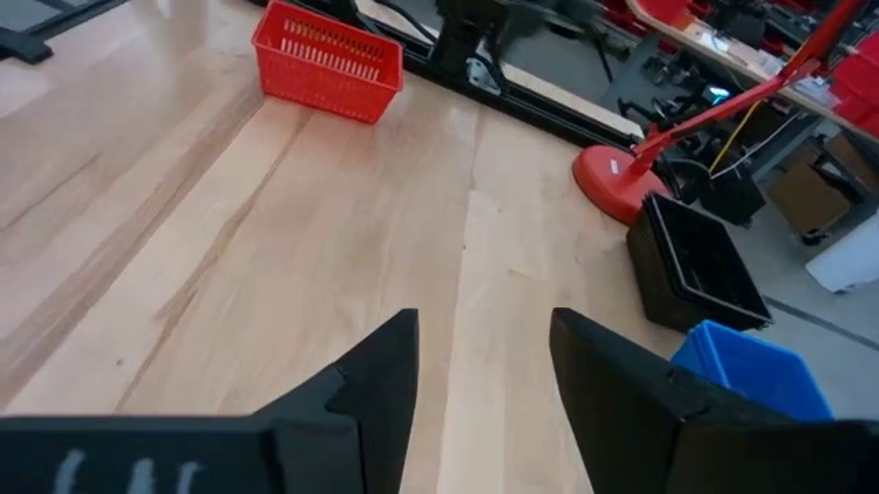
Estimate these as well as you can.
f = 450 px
Which is it in the photo: is the blue basket seen at (751, 365) to the left or to the right of the red basket seen at (355, 84)?
right
Looking at this image, if the gripper moves 0.12 m forward, will the fingertips travel beyond the blue basket seen at (751, 365)? (yes/no)
no
Assuming the blue basket seen at (751, 365) stays put, should the red basket seen at (355, 84) be carried down or up in the picture to reach it?
down
Would the fingertips move past the red basket seen at (355, 84) with the gripper advancing 0.17 m? (yes/no)
no
